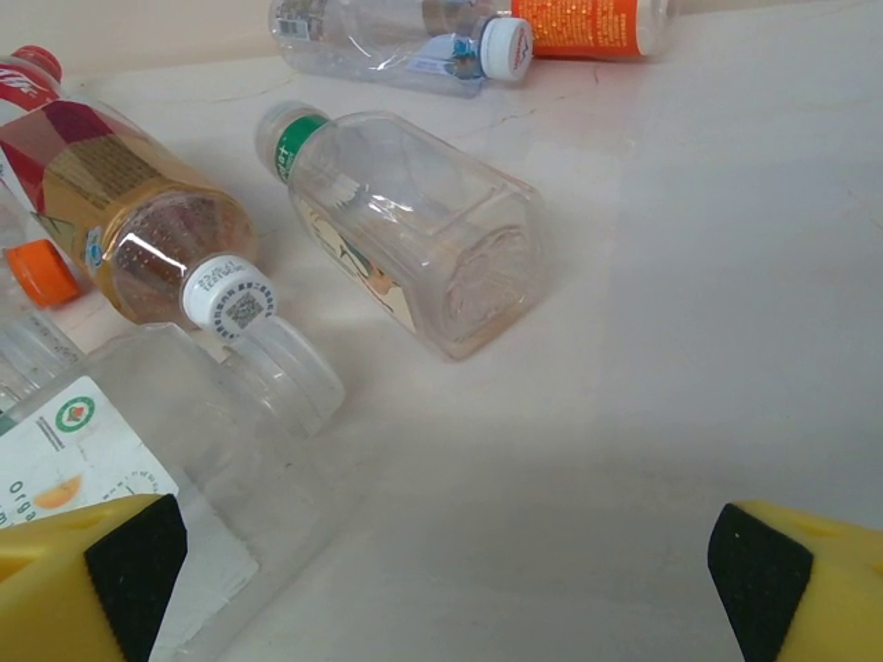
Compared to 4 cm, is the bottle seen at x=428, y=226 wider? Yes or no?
yes

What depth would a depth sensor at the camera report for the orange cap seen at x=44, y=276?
I'd estimate 25.1 cm.

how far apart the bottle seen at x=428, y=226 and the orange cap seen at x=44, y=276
Estimated: 19.5 cm.

